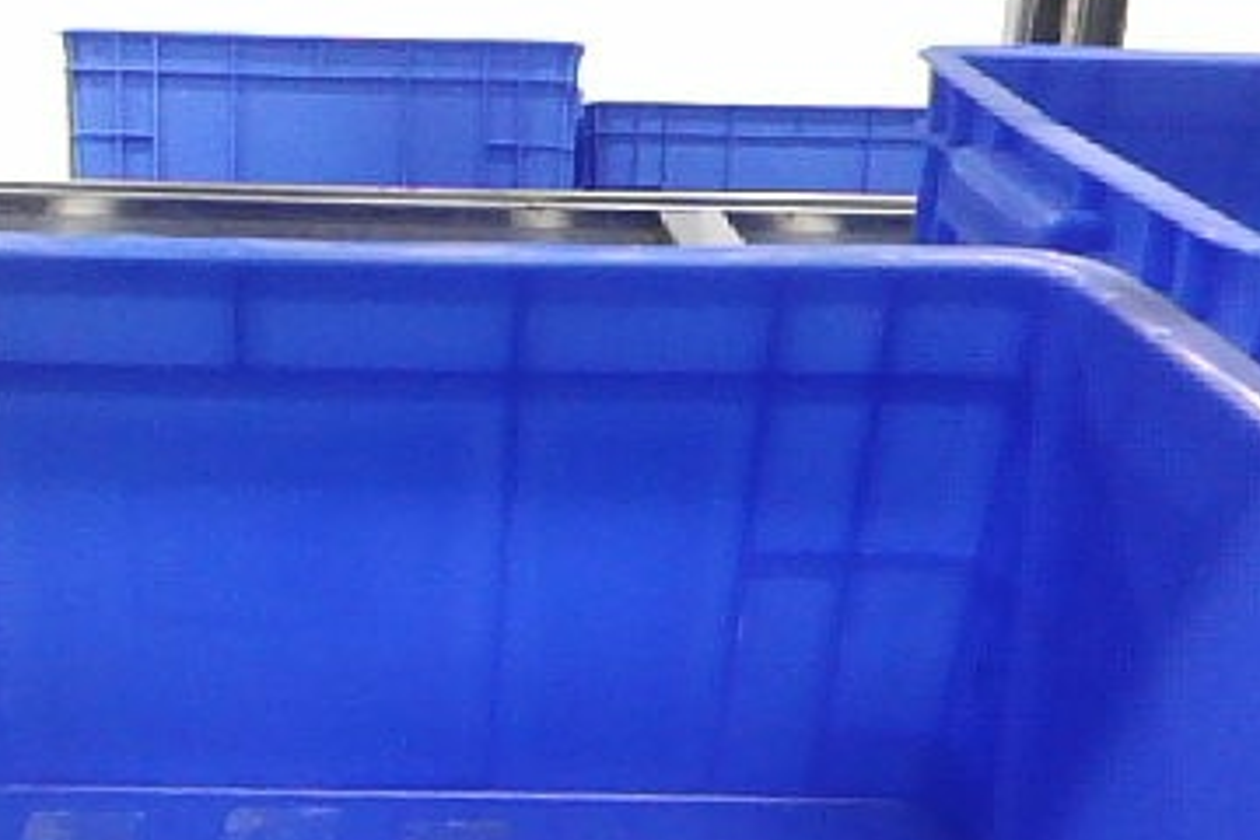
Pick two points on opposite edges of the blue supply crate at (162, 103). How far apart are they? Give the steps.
Actual span ~ 36.0 cm
Edge pixels: (73, 104), (577, 117)
Span in pixels = sqrt((577 - 73)**2 + (117 - 104)**2) = 504 px
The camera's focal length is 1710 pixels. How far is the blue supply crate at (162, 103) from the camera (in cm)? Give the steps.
Distance = focal length * actual span / span in pixels = 1710 * 36.0 / 504 = 122.1 cm
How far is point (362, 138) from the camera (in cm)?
123.8
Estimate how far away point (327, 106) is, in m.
1.230
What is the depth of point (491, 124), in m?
1.236
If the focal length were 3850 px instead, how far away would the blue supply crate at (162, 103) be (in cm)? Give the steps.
Distance = focal length * actual span / span in pixels = 3850 * 36.0 / 504 = 275.0 cm
